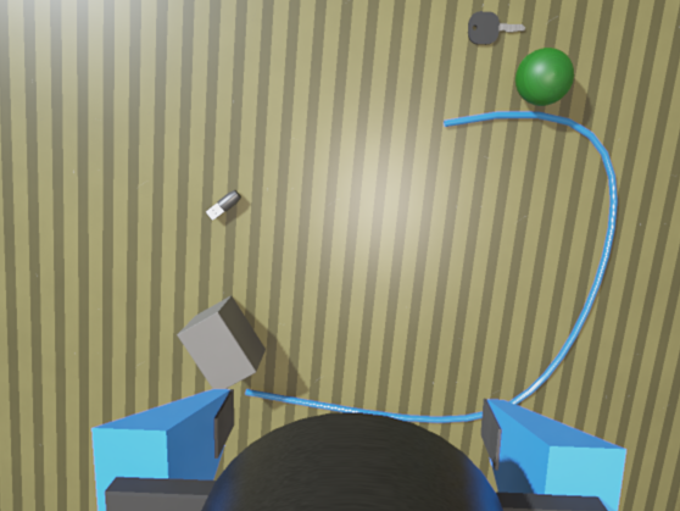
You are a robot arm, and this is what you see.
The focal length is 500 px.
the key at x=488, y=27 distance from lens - 38.9 cm
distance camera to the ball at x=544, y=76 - 35.9 cm
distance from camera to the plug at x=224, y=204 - 41.0 cm
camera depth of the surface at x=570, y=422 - 45.7 cm
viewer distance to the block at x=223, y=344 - 39.4 cm
